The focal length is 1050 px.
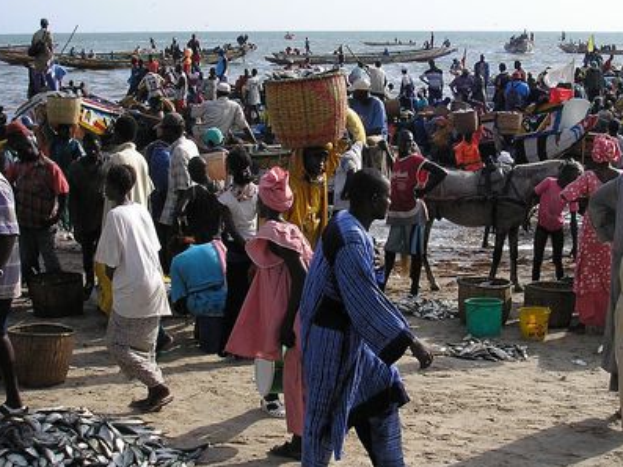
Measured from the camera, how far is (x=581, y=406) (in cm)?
683

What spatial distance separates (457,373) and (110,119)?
9.00 m

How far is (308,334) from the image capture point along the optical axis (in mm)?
4752

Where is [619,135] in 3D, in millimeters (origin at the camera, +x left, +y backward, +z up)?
(-4135, -13939, 1318)

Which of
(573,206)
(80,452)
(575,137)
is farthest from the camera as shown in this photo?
(575,137)

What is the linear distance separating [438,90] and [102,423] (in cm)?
2348

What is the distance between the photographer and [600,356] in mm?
8159

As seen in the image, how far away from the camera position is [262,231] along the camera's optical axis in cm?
574

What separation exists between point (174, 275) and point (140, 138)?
19.7 ft

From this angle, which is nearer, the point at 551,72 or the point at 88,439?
the point at 88,439

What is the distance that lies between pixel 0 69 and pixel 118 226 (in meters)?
67.6

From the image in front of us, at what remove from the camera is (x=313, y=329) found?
15.5 ft

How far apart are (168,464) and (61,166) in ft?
17.9

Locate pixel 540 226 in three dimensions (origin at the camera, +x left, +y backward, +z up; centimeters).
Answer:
(-226, -1026, 7)

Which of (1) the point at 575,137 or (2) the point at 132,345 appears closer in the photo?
(2) the point at 132,345

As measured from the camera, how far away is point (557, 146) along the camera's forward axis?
15.3 m

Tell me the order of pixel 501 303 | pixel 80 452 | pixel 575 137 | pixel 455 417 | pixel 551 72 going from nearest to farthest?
pixel 80 452
pixel 455 417
pixel 501 303
pixel 575 137
pixel 551 72

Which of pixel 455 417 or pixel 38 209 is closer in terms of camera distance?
pixel 455 417

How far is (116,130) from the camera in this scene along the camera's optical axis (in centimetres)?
883

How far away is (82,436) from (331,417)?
1.63 meters

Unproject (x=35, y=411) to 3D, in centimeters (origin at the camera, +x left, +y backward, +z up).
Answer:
(156, -600, -100)

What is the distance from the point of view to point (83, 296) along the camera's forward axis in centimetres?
961

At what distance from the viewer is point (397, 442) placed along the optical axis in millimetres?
4997
